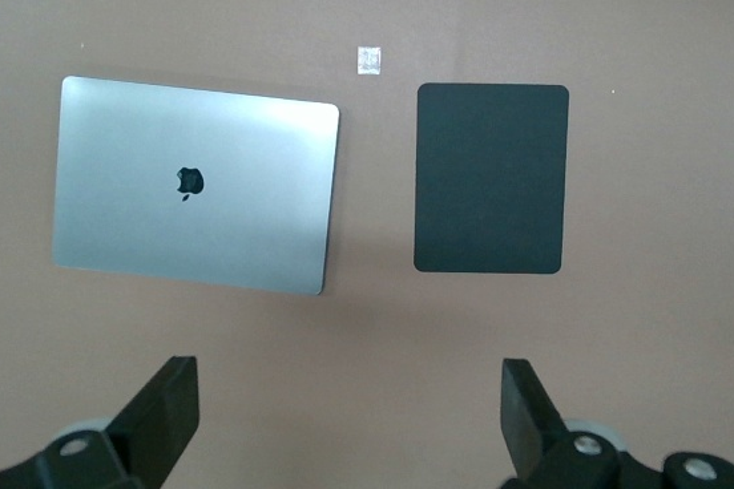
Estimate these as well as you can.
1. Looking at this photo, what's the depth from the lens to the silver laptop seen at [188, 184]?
About 558 millimetres.
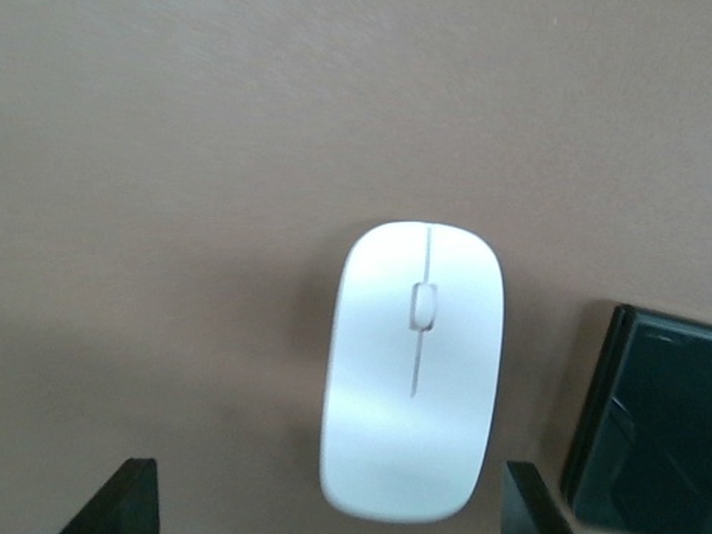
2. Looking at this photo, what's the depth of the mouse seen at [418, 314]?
About 205 millimetres.
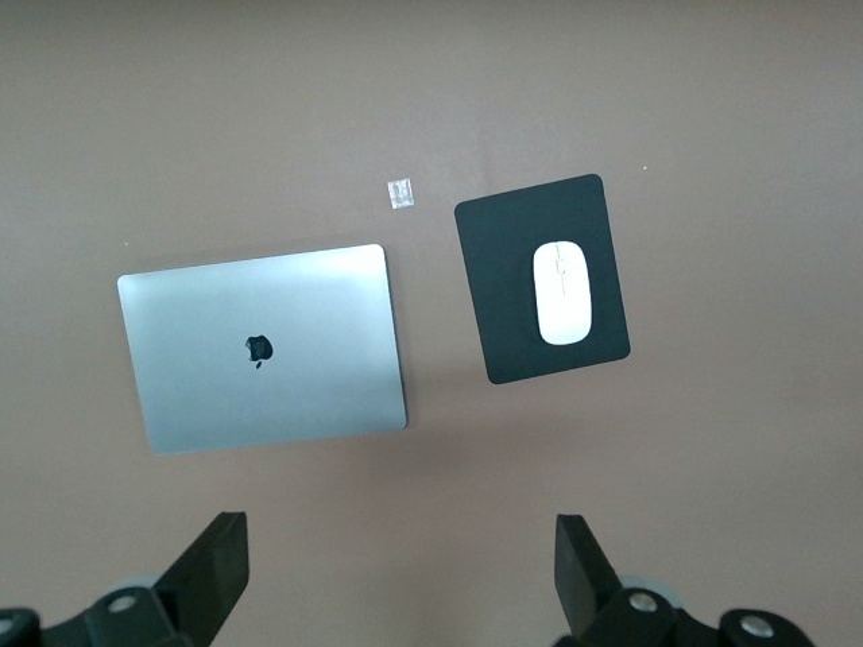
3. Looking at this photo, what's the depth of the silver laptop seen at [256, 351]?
About 586 millimetres.
